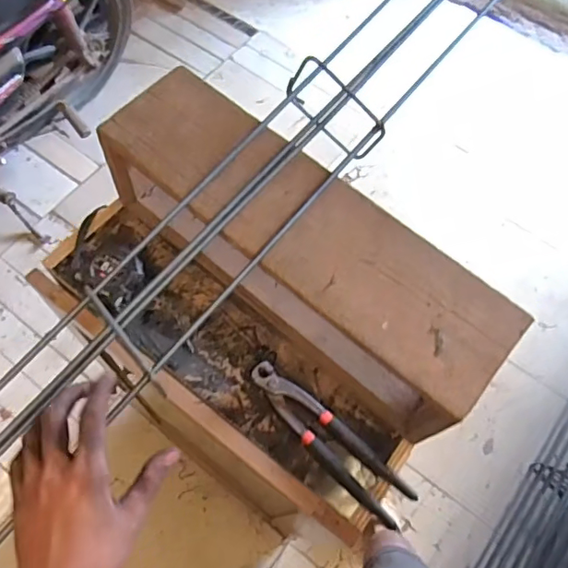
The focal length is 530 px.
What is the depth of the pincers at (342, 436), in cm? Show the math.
Endpoints: (251, 378), (400, 525)
Actual span ≈ 23.1 cm
Span in pixels = sqrt((400 - 251)^2 + (525 - 378)^2) = 209 px
Distance = focal length * actual span / span in pixels = 530 * 23.1 / 209 = 58.6 cm
